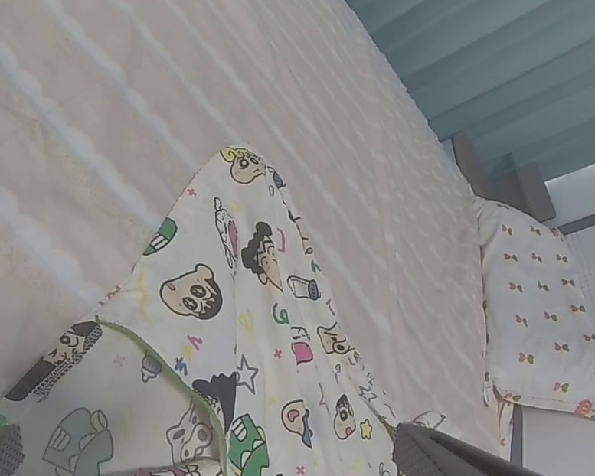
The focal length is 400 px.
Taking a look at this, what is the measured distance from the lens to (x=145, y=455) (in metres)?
0.212

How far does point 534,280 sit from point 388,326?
78.1cm

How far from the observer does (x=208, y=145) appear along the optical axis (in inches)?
14.13

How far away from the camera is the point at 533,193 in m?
1.488

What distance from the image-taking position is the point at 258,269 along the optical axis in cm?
33.8

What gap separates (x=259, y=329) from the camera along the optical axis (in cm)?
32.0

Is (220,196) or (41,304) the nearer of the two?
(41,304)

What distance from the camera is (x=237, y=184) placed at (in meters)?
0.356

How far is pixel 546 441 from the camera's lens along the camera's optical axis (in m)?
0.926

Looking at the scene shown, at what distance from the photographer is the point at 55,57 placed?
0.818 feet

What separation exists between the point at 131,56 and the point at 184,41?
0.088 meters

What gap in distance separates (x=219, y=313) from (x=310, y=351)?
115mm

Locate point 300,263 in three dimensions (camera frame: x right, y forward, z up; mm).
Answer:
(3, 377, -24)

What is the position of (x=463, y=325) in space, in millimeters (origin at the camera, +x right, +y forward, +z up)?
(354, 823, -181)

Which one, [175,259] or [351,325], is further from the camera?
[351,325]

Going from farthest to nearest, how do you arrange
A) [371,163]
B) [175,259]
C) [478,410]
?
[478,410]
[371,163]
[175,259]

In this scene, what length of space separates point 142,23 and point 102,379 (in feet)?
1.082

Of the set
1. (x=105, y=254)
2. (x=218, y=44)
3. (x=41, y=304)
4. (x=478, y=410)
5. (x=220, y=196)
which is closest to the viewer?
(x=41, y=304)

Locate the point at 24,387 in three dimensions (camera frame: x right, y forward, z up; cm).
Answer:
(-14.2, 17.1, -8.2)

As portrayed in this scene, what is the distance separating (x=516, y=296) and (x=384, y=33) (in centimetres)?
95.9

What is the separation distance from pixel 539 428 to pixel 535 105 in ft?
3.799

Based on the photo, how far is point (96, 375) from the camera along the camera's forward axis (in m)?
0.206

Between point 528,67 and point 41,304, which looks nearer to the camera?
point 41,304
